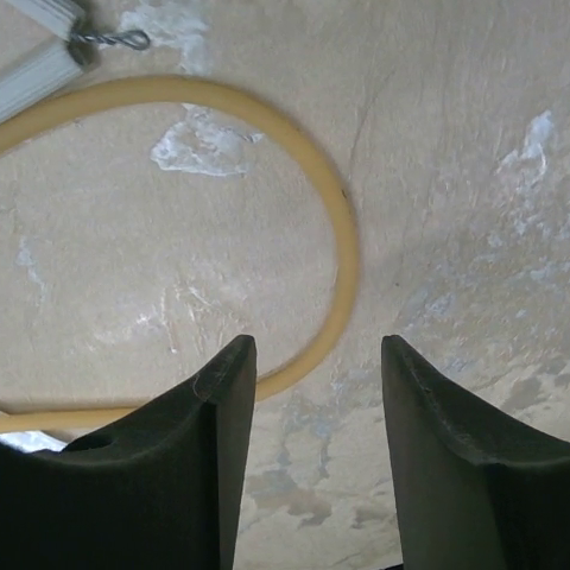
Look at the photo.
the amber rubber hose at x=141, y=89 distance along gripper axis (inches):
3
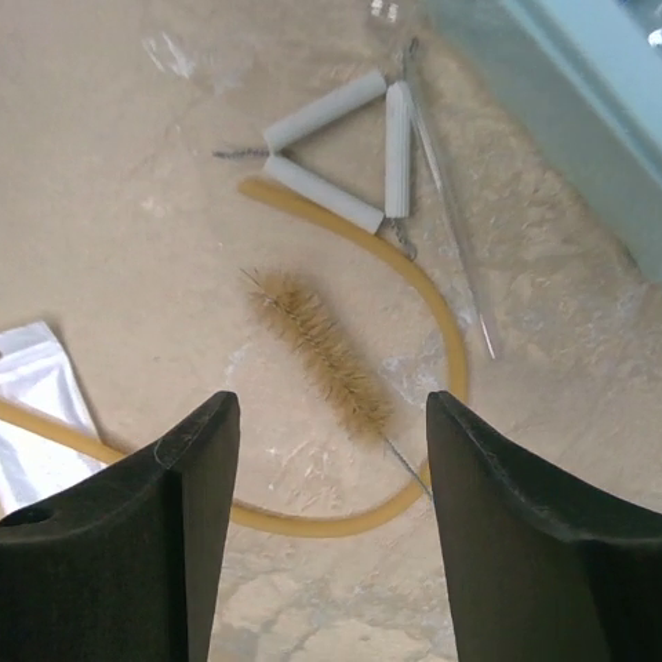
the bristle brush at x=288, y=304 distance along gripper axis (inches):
4
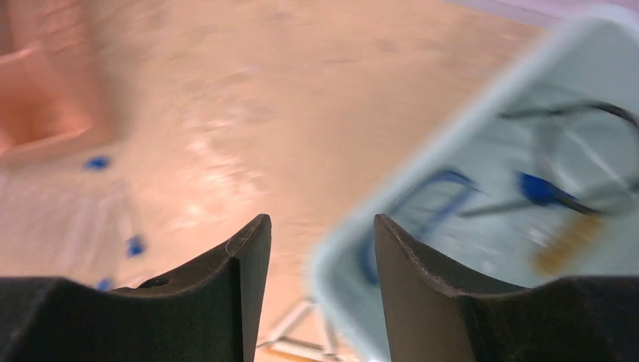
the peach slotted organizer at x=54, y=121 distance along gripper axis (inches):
8
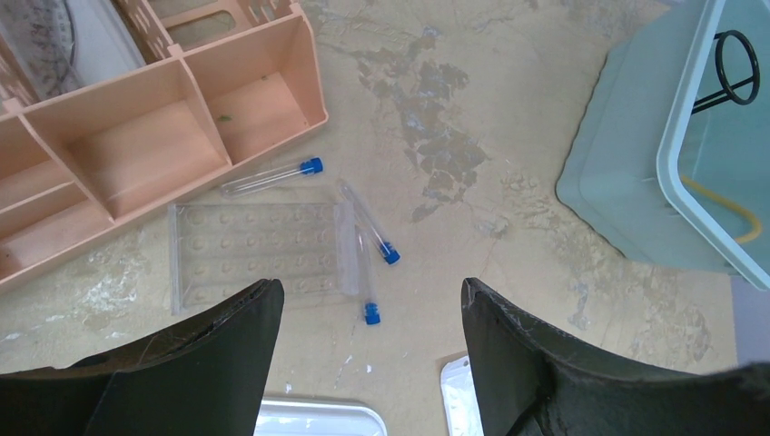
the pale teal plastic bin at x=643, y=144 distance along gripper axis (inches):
8
